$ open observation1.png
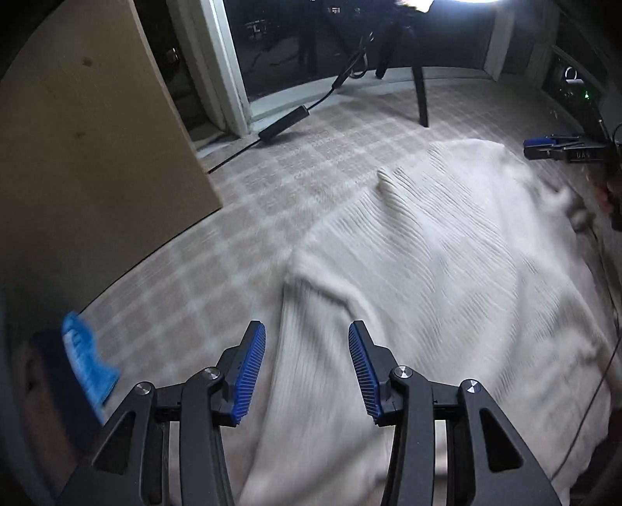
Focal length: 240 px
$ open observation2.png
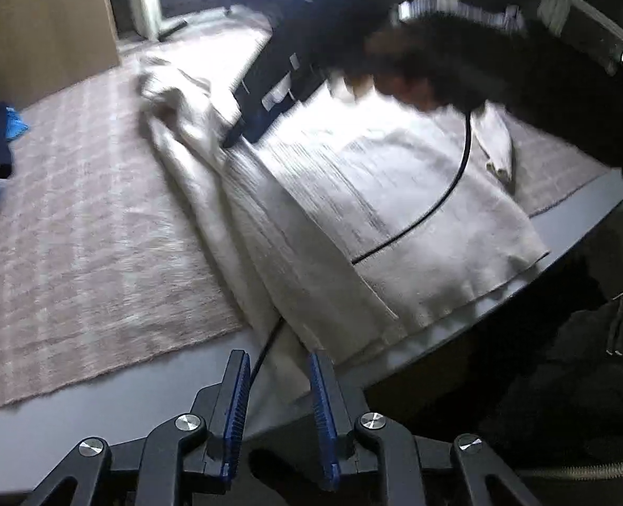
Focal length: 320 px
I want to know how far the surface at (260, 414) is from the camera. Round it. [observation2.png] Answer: Approximately 20 cm.
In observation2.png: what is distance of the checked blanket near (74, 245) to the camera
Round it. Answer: Approximately 25 cm.
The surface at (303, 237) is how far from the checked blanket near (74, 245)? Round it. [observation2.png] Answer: Approximately 22 cm.
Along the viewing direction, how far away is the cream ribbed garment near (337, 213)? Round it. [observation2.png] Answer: Approximately 30 cm.
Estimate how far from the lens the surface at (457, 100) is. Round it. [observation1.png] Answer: Approximately 27 cm.
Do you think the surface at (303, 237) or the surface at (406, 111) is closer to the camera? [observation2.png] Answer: The surface at (303, 237).
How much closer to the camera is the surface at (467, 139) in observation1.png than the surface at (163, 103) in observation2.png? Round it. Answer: 15 cm.
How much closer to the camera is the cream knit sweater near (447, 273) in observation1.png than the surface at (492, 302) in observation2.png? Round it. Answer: 12 cm.
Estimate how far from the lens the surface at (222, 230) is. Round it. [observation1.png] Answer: Approximately 18 cm.
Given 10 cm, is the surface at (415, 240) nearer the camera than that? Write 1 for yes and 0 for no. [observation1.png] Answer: 0
